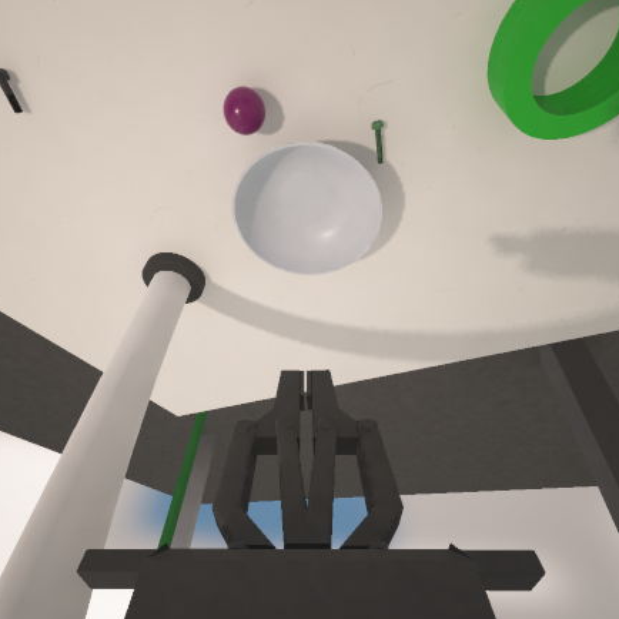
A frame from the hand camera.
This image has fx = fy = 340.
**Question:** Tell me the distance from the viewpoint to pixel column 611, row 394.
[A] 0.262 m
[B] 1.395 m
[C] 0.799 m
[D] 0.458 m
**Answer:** B

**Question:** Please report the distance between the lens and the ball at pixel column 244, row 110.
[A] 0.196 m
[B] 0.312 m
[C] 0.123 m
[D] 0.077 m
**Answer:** B

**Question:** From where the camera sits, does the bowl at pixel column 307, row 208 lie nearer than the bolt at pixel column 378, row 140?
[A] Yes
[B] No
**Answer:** B

